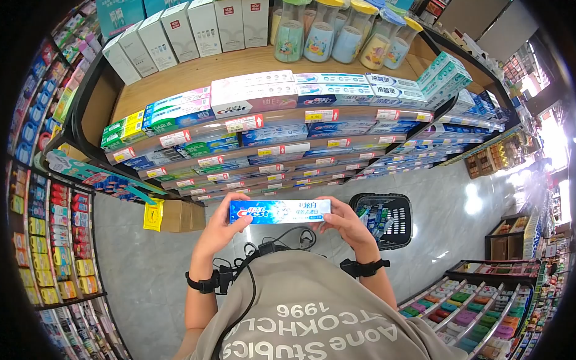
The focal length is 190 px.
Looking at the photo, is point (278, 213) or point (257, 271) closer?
point (278, 213)

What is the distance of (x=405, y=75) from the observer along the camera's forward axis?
60.5 cm

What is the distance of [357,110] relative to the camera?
1.697ft

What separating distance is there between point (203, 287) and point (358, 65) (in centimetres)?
79.6

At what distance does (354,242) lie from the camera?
414mm

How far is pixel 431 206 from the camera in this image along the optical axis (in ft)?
5.365

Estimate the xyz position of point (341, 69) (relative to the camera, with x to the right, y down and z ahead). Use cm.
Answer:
(17.1, -36.3, 52.8)

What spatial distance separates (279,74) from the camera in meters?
0.419

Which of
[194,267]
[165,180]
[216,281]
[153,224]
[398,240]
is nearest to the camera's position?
[194,267]

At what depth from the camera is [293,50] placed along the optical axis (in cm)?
44.6

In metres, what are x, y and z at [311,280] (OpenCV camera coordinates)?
(0.051, 0.227, 0.385)

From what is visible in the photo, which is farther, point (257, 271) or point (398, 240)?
point (398, 240)

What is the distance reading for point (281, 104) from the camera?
0.435m

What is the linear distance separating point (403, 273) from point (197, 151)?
1969 millimetres

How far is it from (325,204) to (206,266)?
0.295 m

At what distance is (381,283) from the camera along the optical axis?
0.378m

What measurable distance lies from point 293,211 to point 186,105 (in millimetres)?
357

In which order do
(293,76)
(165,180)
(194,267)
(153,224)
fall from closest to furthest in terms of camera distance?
(194,267) < (293,76) < (165,180) < (153,224)

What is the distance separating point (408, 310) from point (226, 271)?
68.10 inches

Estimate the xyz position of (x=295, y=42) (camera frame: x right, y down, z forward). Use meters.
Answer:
(0.016, -0.377, 0.419)

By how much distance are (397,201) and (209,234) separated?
1.398 metres

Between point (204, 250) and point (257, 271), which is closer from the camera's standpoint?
point (204, 250)

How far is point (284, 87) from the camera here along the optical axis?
1.334 feet
